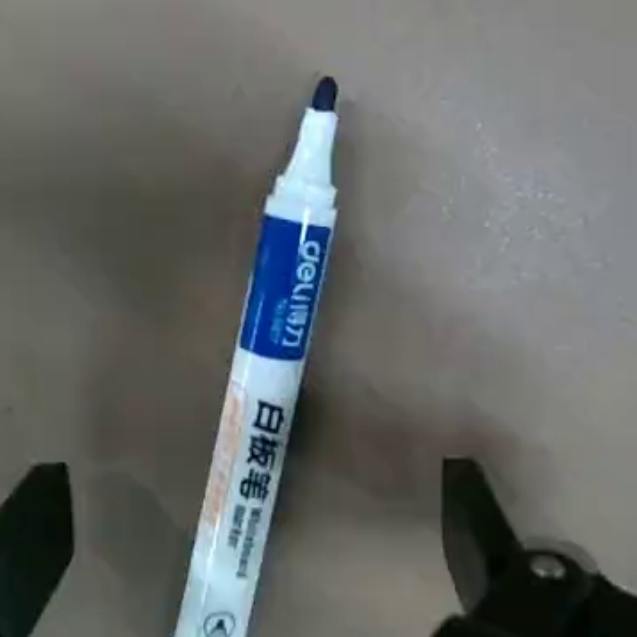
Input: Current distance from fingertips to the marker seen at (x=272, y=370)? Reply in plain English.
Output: The Euclidean distance from the gripper fingertips to the marker seen at (x=272, y=370) is 3.0 cm.
